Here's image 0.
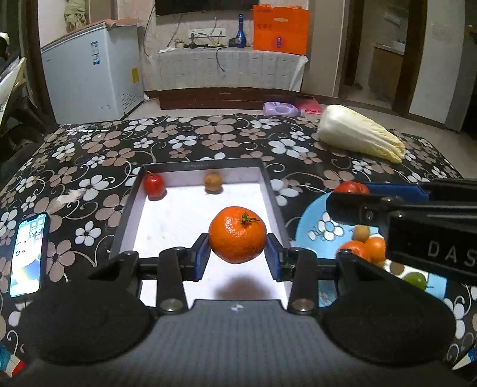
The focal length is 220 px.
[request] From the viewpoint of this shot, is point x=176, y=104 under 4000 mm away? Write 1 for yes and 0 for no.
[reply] 1
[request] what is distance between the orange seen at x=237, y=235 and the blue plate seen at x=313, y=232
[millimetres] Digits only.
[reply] 144
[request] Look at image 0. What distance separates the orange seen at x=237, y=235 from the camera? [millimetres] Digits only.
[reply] 134
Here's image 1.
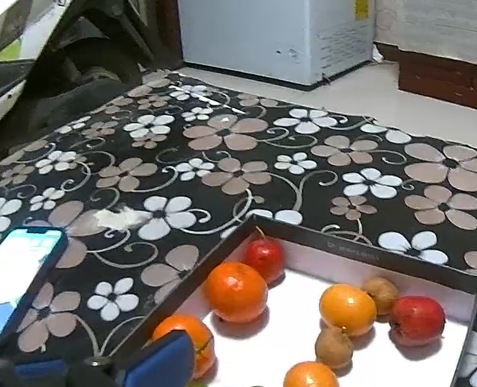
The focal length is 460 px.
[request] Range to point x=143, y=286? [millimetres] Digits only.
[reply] 358
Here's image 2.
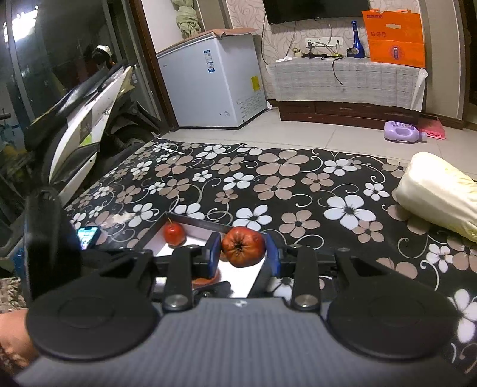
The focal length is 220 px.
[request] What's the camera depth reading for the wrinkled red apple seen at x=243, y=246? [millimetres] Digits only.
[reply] 131
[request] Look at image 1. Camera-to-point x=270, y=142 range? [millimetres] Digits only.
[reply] 540
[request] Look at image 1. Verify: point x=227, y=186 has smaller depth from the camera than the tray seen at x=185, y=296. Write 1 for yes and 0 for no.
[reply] 0
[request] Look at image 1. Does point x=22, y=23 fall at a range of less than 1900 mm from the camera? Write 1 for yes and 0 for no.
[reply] 1
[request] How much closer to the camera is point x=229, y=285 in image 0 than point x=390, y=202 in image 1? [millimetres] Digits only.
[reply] 203
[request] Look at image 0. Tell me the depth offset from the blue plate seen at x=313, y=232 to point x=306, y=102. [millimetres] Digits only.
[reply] 1631
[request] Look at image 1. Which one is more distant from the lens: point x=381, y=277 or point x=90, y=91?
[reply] point x=90, y=91
